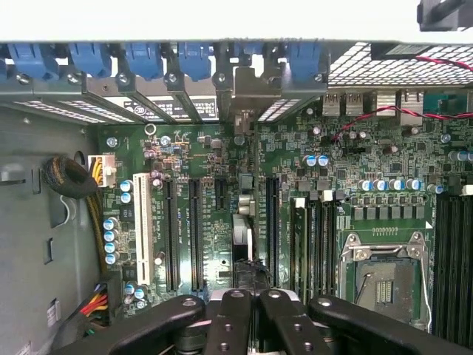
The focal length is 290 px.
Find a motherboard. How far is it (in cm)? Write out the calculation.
Position in the image: (330, 203)
Edge pixels: (103, 201), (435, 216)
Apparent span = sqrt((435 - 103)**2 + (216 - 201)**2) = 332 px
Actual span ~ 27.4 cm
Distance from the camera = focal length * actual span / apparent span = 290 * 27.4 / 332 = 23.9 cm
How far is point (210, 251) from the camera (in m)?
0.236
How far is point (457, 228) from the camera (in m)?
0.240
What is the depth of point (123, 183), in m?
0.224
